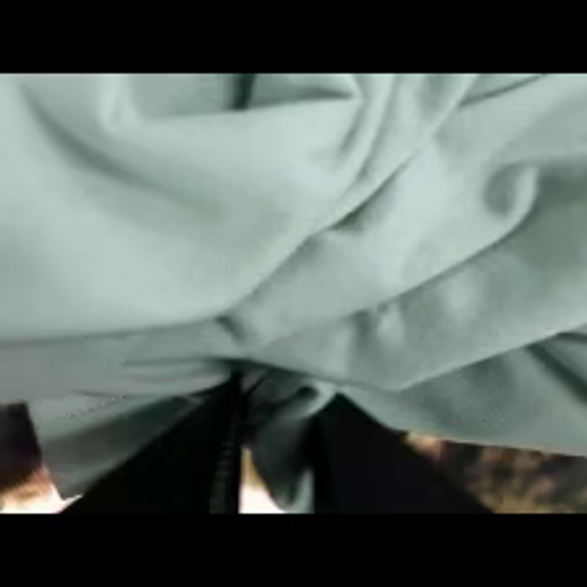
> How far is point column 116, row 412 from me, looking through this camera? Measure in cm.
12.7
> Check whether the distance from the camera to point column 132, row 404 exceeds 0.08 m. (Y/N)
Y
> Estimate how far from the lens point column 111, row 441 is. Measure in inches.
5.0
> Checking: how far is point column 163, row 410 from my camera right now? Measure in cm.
12.8
